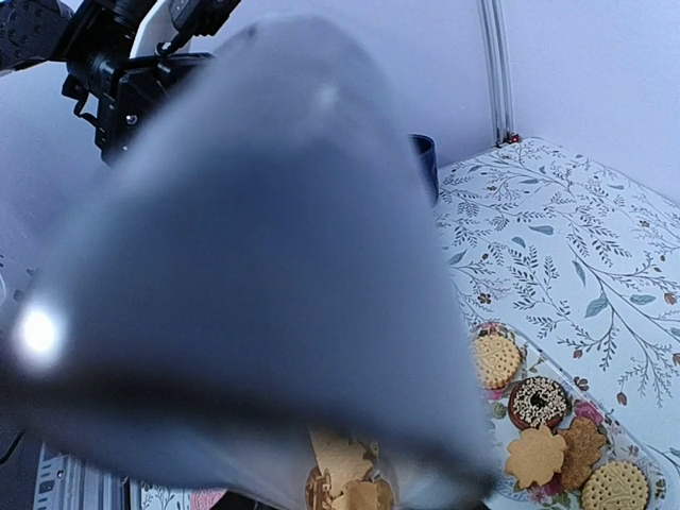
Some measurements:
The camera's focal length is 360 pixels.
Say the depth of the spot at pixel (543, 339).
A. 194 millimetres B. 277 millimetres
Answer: B
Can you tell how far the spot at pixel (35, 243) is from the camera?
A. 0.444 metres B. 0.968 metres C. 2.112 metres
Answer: A
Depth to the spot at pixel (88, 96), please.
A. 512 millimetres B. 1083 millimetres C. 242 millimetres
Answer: C
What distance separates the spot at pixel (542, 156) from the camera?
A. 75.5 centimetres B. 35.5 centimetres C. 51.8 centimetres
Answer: C
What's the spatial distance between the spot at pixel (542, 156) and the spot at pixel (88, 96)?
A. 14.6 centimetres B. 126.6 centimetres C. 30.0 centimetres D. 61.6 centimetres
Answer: D
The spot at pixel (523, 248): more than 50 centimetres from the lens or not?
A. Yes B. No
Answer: B
